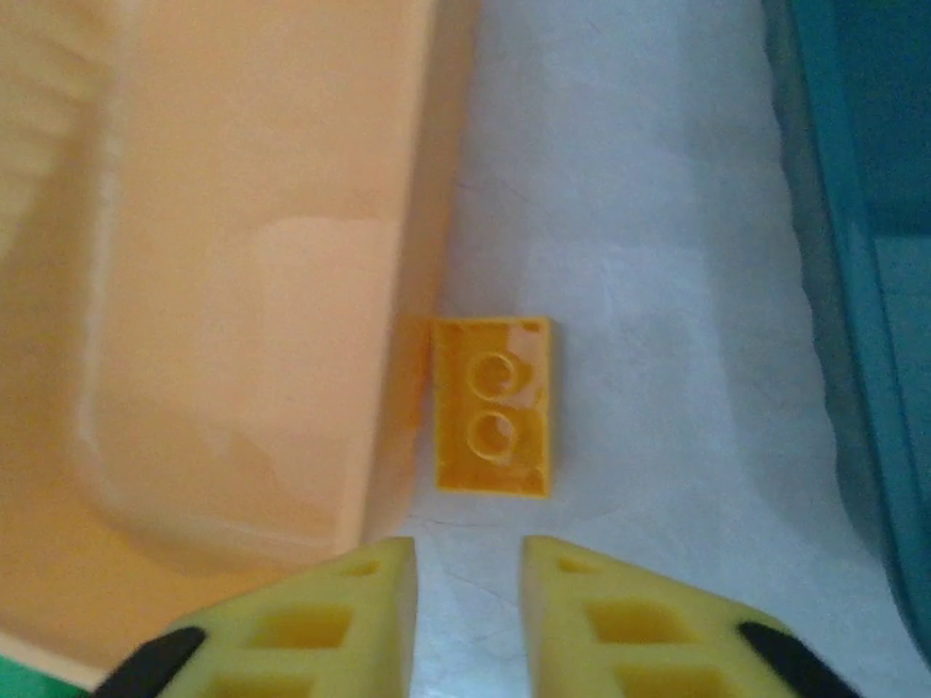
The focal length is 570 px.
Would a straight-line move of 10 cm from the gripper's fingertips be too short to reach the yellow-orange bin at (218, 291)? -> yes
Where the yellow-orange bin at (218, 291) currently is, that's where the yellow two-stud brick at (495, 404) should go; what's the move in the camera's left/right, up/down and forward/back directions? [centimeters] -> 9.6 cm left, 3.7 cm up, 3.8 cm forward
